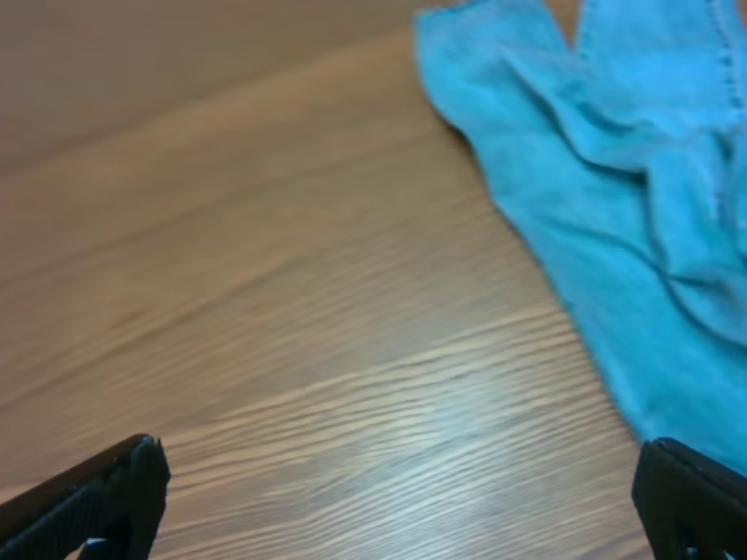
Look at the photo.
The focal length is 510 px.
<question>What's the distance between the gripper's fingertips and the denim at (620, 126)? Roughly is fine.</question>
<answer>approximately 39 cm</answer>
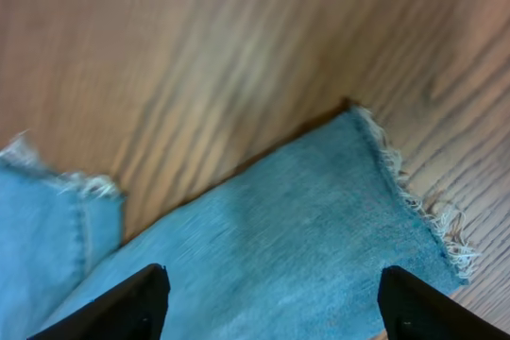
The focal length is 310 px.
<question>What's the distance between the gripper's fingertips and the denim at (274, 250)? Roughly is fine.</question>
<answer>approximately 9 cm</answer>
